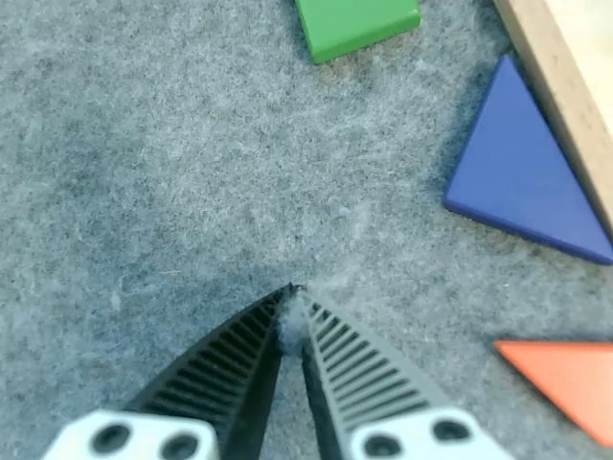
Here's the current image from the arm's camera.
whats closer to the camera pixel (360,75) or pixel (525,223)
Pixel (525,223).

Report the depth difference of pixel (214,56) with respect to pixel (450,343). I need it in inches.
1 inch.

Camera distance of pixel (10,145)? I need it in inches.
6 inches.

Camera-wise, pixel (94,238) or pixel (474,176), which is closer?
Pixel (474,176).

